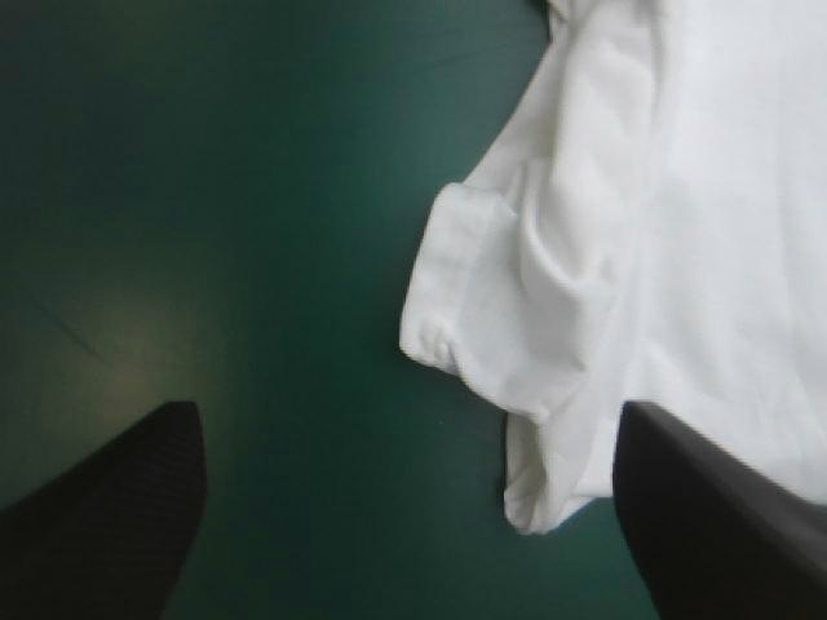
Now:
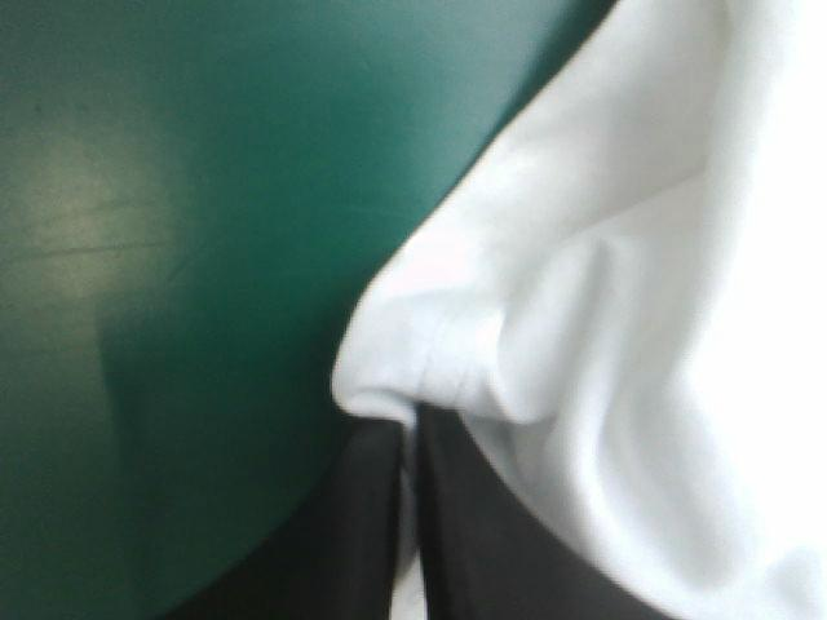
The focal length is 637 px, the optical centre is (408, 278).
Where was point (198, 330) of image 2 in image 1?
[374, 208]
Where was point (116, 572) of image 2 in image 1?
[320, 324]
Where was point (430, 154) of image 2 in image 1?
[472, 141]
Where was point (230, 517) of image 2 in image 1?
[375, 299]
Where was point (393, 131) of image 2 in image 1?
[458, 132]
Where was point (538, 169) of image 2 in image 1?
[514, 150]
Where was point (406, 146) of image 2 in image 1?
[463, 138]
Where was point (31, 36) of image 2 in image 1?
[333, 94]
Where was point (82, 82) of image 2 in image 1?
[347, 110]
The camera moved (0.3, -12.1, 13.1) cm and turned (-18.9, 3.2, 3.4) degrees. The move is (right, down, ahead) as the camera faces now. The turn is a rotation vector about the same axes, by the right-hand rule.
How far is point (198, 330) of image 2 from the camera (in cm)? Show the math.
Same point in image 1: (374, 208)
Lens distortion: small
With the camera's turn undone = (374, 208) rotated by (18.9, -3.2, -3.4) degrees = (322, -19)
Shift in y = -19 - 330 = -349 px
Pixels from centre = -19 - 278 = -297 px
Depth = (focal length * move down - pixels from centre * move ahead) / shift = (637 * (-12.1) - (-297) * 13.1) / (-349) = (-7707.7 - (-3890.7)) / (-349) = -3817 / (-349) = 10.9 cm
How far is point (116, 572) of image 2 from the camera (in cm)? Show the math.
Same point in image 1: (320, 324)
Lens distortion: small
With the camera's turn undone = (320, 324) rotated by (18.9, -3.2, -3.4) degrees = (276, 116)
Shift in y = 116 - 572 = -456 px
Pixels from centre = 116 - 278 = -162 px
Depth = (focal length * move down - pixels from centre * move ahead) / shift = (637 * (-12.1) - (-162) * 13.1) / (-456) = (-7707.7 - (-2122.2)) / (-456) = -5585.5 / (-456) = 12.2 cm
